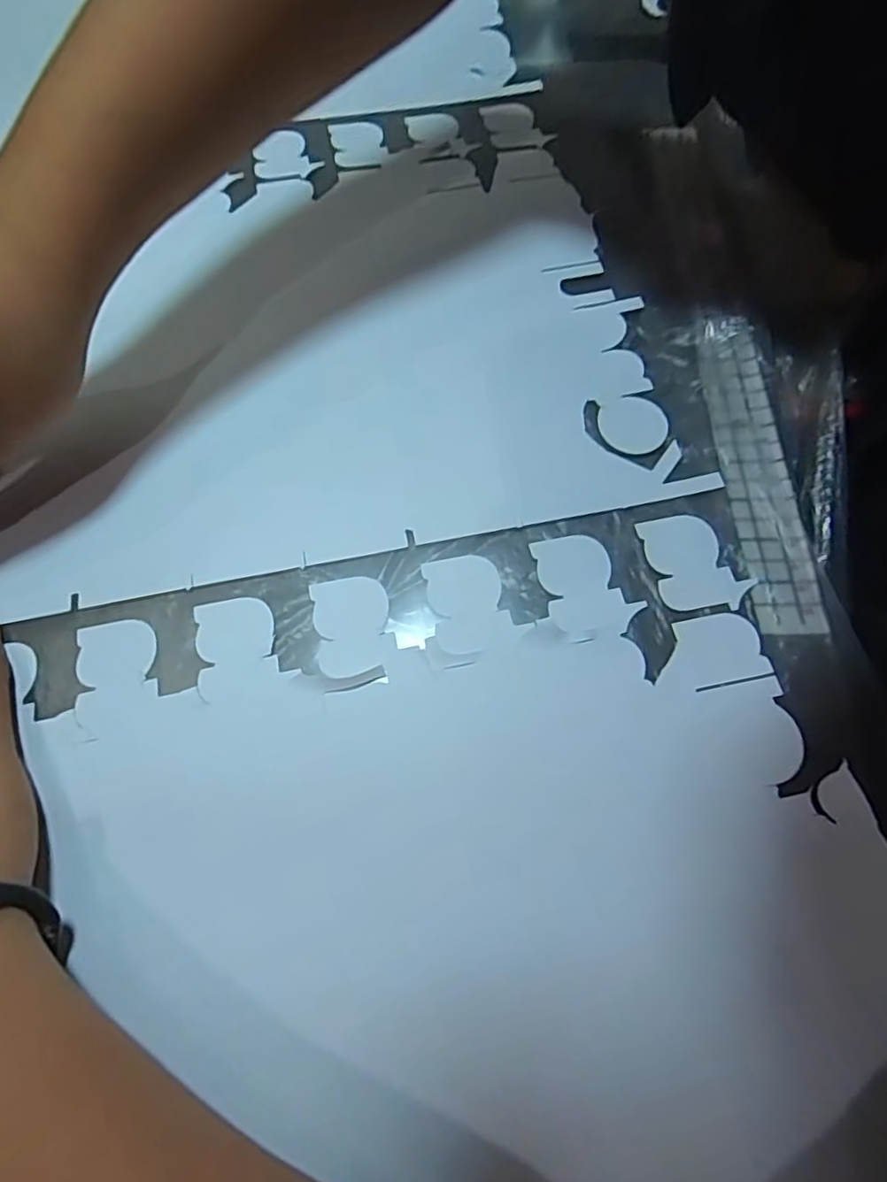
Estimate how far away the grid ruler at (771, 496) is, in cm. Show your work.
Opposite edges: (719, 316), (796, 636)
True size ≈ 14.8 cm
Size in the image = √((796 - 719)² + (636 - 316)²) = 329 px
Focal length ≈ 610 px
Depth = focal length · true size / size in the image = 610 · 14.8 / 329 = 27.4 cm
